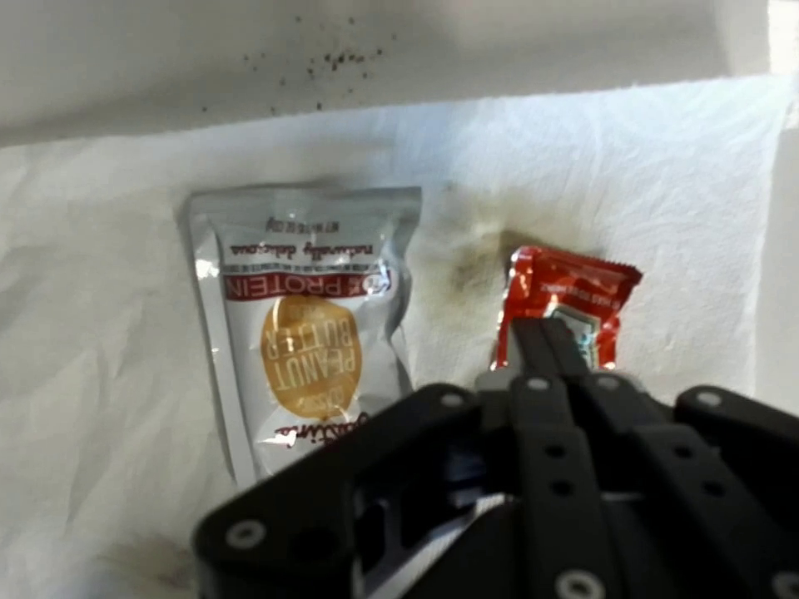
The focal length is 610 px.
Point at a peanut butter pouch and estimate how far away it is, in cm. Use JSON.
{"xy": [299, 248], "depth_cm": 17.9}
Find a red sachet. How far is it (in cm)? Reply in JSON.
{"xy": [573, 288], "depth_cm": 18.6}
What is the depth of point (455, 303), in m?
0.195
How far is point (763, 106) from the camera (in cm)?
16.4
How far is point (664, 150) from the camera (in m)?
0.175
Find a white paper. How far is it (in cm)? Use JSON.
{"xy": [58, 477], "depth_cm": 20.9}
